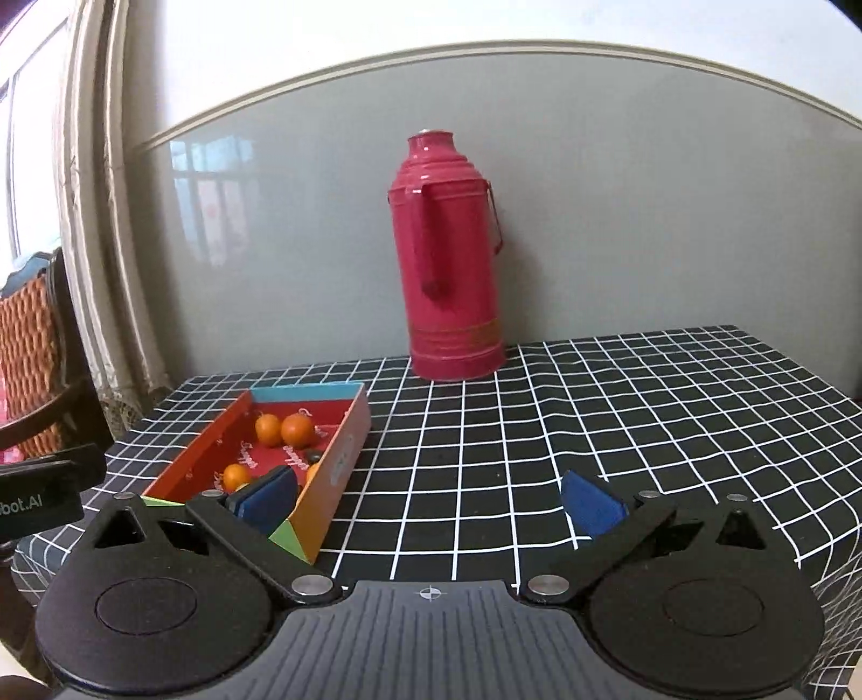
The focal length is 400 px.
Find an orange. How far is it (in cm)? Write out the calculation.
Location: (297, 428)
Edge pixels: (294, 413), (300, 448)
Size in pixels = √((300 - 294)² + (448 - 413)²) = 36 px
Real size ≈ 4.1 cm
Distance = focal length · real size / size in pixels = 400 · 4.1 / 36 = 45.6 cm
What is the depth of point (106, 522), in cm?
6.1
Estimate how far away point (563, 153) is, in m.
0.579
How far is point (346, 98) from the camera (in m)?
0.571
